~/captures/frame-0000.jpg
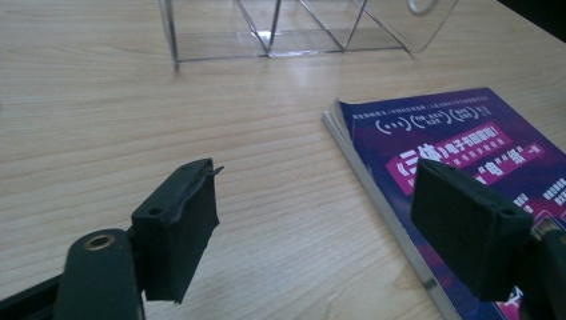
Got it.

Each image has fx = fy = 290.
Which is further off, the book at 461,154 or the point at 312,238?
the book at 461,154

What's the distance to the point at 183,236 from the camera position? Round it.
0.07 m

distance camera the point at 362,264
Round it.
0.16 m

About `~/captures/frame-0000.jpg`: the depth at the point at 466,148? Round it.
0.22 m

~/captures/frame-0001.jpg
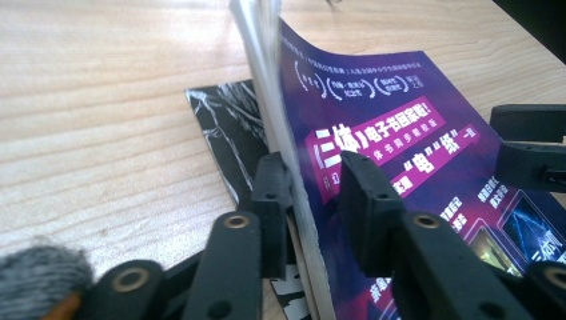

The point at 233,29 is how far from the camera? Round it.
0.18 m

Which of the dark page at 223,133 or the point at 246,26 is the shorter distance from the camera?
the point at 246,26

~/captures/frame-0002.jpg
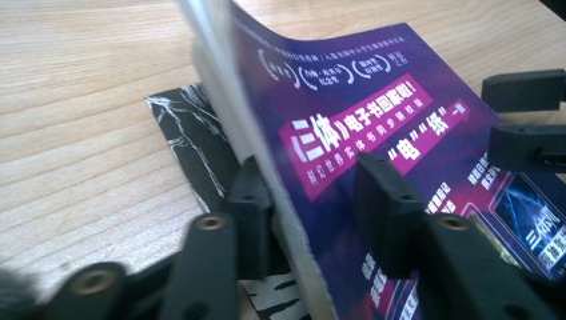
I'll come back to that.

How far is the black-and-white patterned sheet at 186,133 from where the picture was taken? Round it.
0.12 m

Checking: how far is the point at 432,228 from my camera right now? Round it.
0.07 m

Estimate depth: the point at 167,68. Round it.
0.14 m

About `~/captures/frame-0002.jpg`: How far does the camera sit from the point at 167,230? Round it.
0.10 m

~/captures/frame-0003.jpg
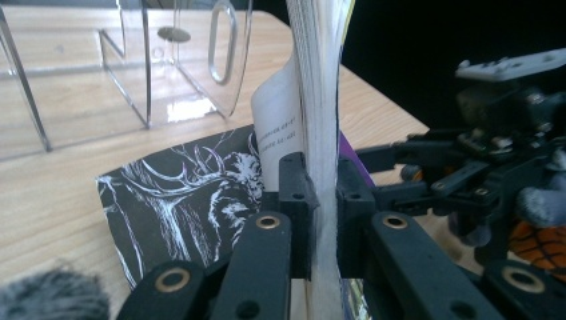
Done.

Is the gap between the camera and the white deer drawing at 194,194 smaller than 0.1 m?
no

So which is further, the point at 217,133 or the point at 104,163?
the point at 217,133

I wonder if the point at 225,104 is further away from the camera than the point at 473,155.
yes

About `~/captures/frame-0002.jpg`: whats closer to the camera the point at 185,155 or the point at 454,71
the point at 185,155

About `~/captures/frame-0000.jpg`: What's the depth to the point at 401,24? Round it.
0.35 m

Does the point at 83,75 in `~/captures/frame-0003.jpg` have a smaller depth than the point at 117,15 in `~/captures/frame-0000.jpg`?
no

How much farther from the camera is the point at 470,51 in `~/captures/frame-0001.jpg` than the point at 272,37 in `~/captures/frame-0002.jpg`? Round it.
0.12 m

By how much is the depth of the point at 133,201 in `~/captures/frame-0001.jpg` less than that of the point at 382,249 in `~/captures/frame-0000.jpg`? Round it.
0.06 m

